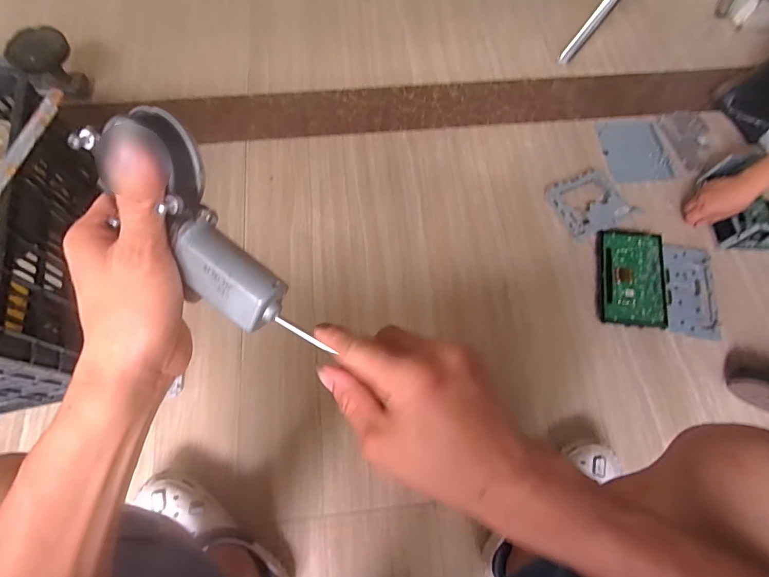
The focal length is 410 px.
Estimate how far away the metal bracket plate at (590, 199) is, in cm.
88.2
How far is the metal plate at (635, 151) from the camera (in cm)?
93.9
